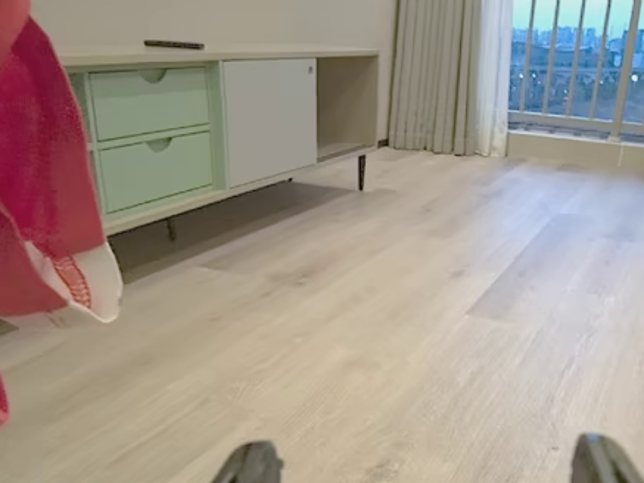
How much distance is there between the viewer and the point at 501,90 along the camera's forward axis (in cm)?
385.8

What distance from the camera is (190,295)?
177.2 cm

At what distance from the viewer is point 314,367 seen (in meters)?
1.381

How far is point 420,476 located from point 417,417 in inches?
6.76

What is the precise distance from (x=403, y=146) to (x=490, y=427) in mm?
2990

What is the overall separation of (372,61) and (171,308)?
4.957ft

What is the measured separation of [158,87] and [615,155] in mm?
2661

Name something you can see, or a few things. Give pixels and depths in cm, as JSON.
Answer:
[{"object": "low cabinet", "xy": [199, 124], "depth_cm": 197.4}, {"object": "balcony door", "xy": [627, 34], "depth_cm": 373.7}]

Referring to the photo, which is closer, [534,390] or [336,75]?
[534,390]

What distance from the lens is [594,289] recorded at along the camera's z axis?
184.0 centimetres

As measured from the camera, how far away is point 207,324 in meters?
1.587

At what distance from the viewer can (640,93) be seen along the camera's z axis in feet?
12.353

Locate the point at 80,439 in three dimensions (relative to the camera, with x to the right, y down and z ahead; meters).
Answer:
(-0.364, 0.304, 1.140)

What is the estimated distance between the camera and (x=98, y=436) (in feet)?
3.766

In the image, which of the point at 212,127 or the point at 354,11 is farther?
the point at 354,11

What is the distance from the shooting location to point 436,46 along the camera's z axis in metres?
3.871

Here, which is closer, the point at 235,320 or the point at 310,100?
the point at 235,320

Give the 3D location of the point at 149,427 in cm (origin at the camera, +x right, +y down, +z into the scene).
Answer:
(-26.9, 29.6, 117.3)
